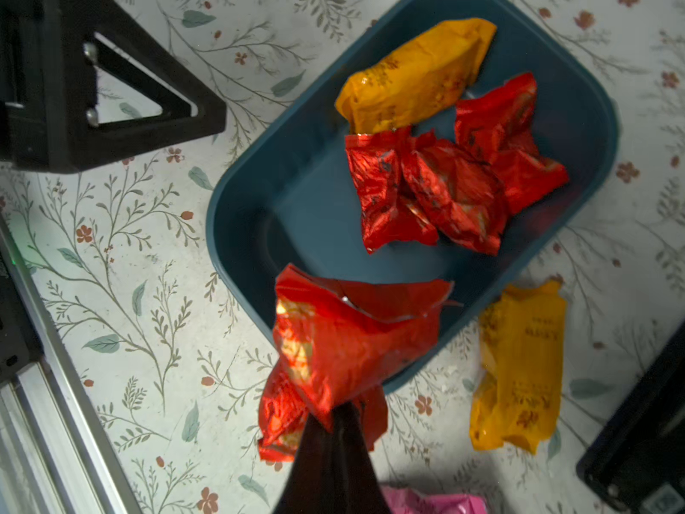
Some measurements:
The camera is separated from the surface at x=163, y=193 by 250 millimetres.
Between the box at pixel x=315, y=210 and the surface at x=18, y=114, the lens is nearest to the surface at x=18, y=114.
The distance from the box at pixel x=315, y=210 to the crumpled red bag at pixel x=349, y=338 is 176 millimetres.
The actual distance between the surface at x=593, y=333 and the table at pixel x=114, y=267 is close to 398 millimetres.
